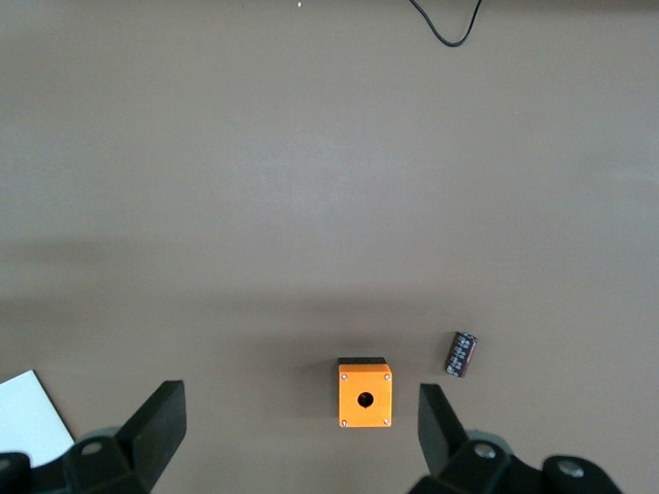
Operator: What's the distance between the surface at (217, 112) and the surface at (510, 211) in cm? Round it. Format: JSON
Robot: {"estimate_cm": 45}
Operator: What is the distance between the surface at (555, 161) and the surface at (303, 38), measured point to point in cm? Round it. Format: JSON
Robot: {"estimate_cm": 41}
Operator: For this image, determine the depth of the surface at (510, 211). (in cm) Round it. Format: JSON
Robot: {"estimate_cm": 59}
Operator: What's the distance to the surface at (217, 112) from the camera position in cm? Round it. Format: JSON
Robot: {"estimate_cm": 57}
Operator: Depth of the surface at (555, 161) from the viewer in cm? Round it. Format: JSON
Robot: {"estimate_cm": 59}
